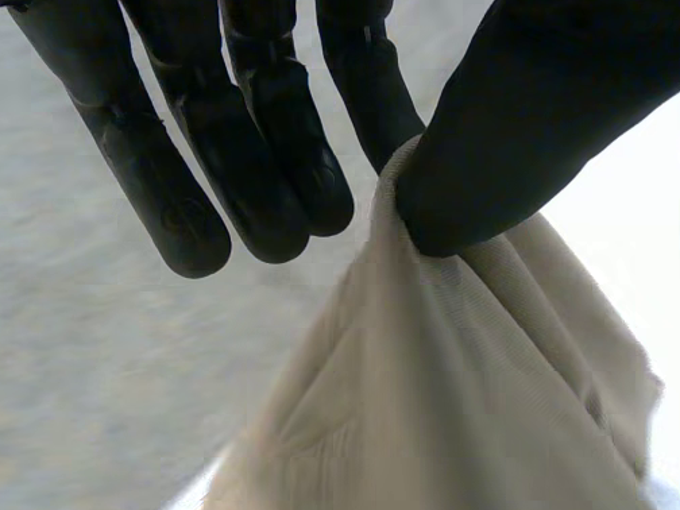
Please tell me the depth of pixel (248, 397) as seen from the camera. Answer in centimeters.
60.1 centimeters, roughly.
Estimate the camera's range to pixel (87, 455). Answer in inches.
The camera is 20.7 inches from pixel (87, 455).
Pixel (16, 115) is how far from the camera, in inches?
The camera is 20.3 inches from pixel (16, 115).
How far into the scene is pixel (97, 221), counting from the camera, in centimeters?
Roughly 54.2 centimeters from the viewpoint.
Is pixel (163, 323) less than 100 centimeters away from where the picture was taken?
Yes
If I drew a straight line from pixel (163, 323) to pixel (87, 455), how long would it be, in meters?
It's about 0.152 meters.
